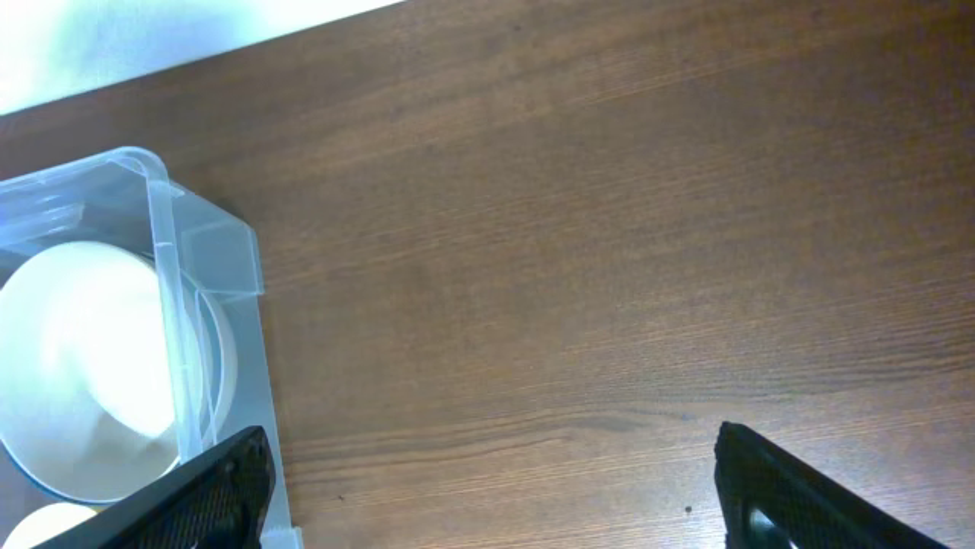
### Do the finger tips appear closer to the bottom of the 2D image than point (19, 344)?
yes

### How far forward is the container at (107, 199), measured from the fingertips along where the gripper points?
~289 millimeters

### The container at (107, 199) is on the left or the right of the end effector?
left

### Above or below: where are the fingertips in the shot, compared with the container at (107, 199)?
below

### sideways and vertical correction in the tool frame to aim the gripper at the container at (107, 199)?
289 millimeters to the left and 33 millimeters down

